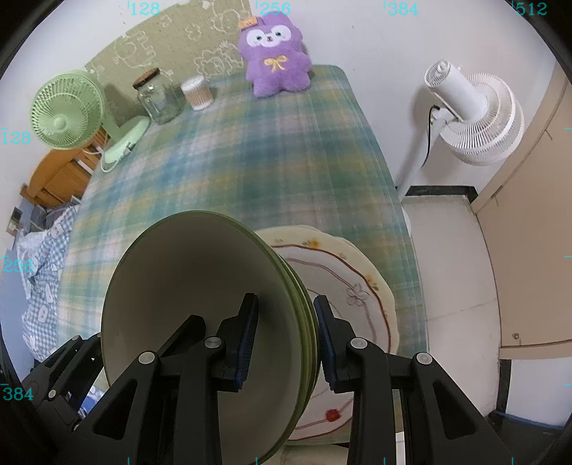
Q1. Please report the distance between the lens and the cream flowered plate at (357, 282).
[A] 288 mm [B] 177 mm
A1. [B] 177 mm

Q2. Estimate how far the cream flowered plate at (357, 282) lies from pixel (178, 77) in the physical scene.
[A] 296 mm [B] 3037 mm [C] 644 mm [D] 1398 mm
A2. [C] 644 mm

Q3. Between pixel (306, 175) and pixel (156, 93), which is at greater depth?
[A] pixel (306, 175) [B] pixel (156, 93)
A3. [B] pixel (156, 93)

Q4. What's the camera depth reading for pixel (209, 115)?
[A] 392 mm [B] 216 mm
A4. [A] 392 mm

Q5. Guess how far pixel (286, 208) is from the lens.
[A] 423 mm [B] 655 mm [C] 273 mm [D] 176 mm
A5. [C] 273 mm

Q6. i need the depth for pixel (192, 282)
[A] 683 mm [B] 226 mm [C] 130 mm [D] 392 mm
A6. [C] 130 mm

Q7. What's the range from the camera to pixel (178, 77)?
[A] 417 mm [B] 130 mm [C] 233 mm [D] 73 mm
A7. [A] 417 mm

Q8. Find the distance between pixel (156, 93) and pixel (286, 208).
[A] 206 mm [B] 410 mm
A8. [B] 410 mm

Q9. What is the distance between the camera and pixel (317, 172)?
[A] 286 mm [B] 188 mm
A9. [A] 286 mm

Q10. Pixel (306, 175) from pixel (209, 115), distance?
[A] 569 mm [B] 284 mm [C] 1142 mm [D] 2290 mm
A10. [B] 284 mm

